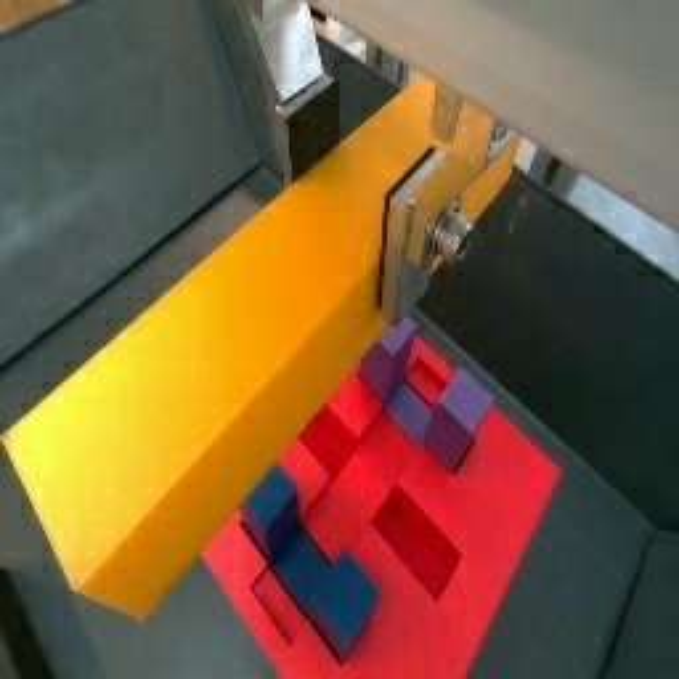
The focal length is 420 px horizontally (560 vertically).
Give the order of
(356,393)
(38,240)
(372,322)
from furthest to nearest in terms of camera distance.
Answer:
(38,240), (356,393), (372,322)

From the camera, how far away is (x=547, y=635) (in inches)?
13.10

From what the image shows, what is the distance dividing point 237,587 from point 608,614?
0.304 metres

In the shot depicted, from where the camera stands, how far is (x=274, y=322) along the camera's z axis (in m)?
0.110

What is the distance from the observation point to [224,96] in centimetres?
53.3

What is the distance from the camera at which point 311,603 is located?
0.247 metres

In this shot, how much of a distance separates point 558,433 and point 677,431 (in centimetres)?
9.8

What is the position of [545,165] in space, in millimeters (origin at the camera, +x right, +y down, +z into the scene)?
(259, -159, 500)

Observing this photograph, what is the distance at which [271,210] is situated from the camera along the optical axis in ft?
0.421

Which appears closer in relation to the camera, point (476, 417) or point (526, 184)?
point (476, 417)

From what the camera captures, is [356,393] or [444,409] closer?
[444,409]

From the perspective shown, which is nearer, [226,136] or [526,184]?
[526,184]

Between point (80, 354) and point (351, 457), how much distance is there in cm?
29.6

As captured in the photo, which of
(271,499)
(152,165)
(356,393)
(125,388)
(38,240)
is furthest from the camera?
(152,165)

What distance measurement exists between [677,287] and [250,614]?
339 mm

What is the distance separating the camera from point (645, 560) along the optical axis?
35.4cm

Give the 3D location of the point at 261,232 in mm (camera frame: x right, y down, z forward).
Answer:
(-21, -24, 124)

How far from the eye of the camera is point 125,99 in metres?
0.471

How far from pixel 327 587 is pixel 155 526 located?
174 millimetres

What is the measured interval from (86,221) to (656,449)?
58.0 cm

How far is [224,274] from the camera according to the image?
0.381 feet

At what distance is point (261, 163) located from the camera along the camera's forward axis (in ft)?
1.864

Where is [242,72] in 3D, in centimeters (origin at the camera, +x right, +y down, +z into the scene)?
(-11.2, -25.2, 51.8)
